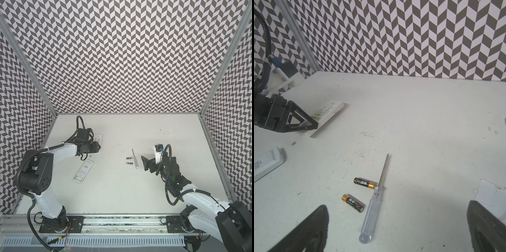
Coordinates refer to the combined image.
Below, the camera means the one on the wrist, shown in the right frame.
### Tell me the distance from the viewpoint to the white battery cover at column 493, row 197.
7.4 in.

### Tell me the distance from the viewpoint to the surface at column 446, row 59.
17.2 in.

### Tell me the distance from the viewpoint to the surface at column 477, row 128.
11.3 in.

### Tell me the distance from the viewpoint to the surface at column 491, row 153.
9.4 in.

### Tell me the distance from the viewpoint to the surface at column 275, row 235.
9.3 in.

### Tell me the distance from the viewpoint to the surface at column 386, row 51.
20.8 in.

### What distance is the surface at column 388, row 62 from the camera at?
21.7 in.

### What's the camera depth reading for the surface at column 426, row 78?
18.9 in.

